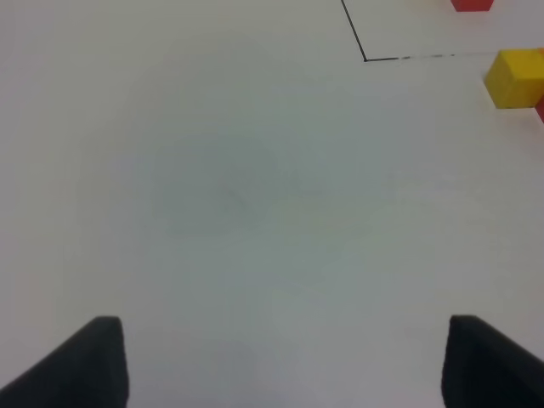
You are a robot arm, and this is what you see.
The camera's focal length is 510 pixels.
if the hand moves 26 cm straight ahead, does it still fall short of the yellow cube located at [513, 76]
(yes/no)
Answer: Yes.
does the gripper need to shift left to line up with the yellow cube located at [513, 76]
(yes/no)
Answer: No.
